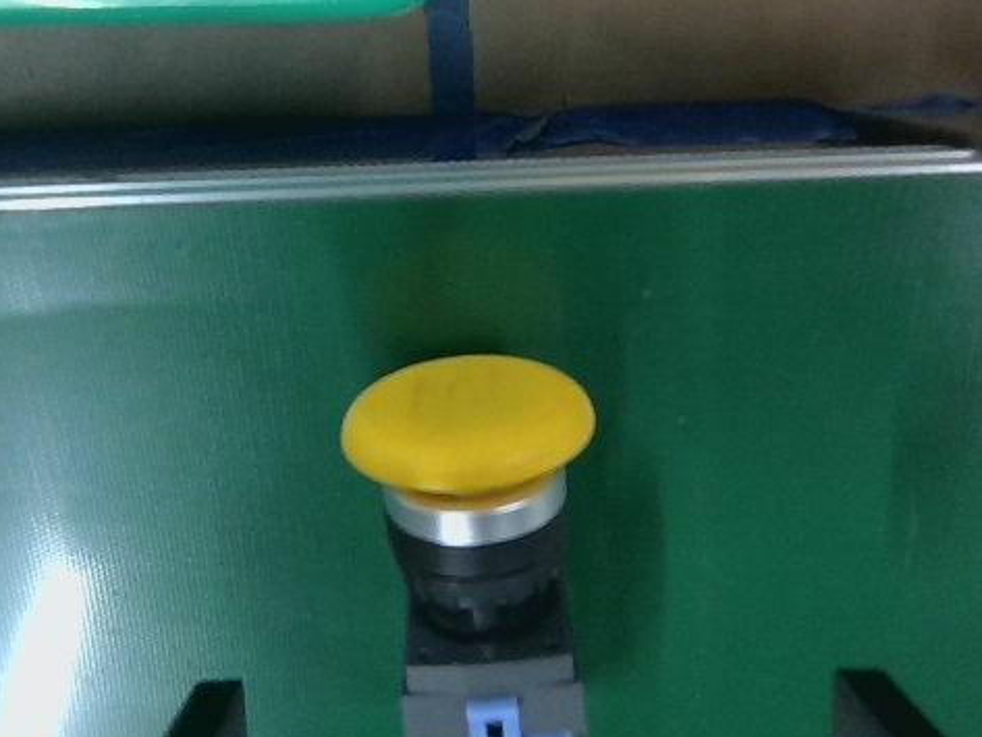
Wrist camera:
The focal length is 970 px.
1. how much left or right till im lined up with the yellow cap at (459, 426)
Left by 0.5 in
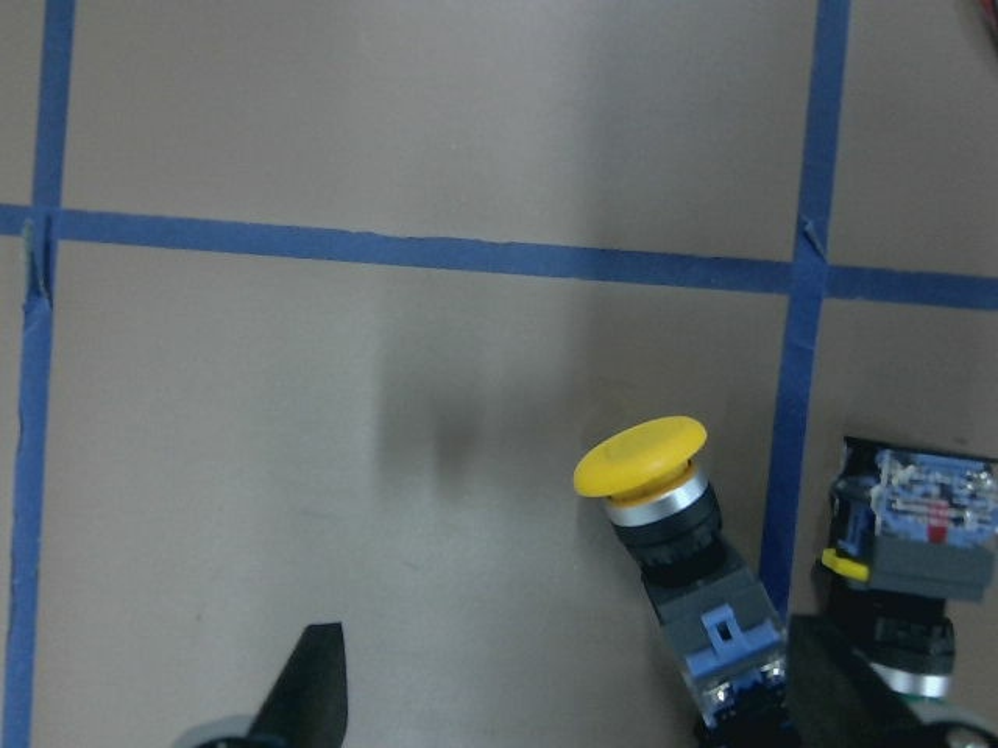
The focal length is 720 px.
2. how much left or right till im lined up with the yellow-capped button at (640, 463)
Right by 0.9 in
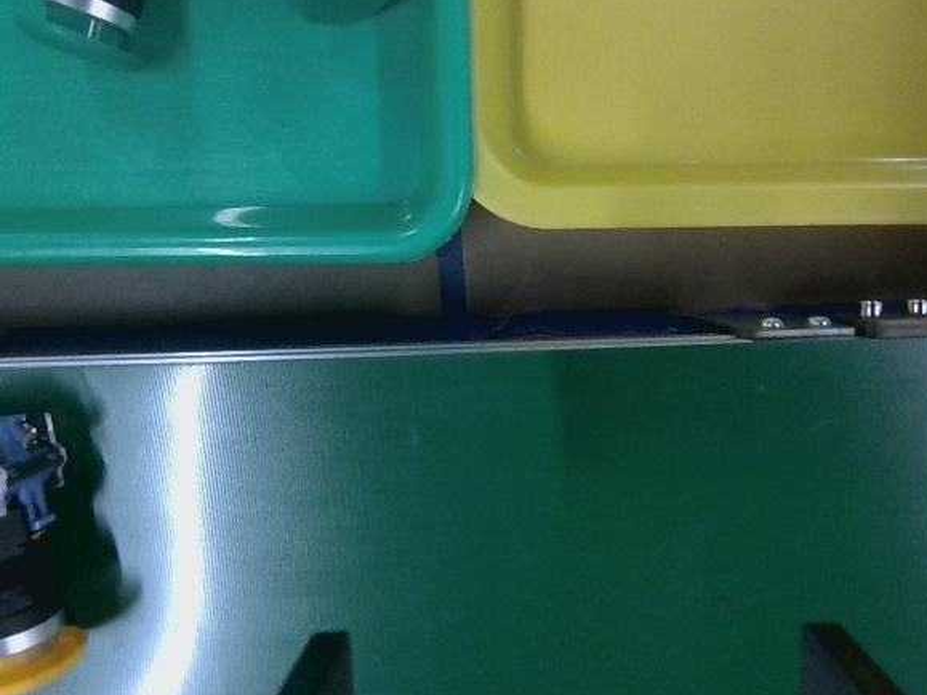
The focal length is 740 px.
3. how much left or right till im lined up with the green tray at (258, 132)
Left by 4.2 in
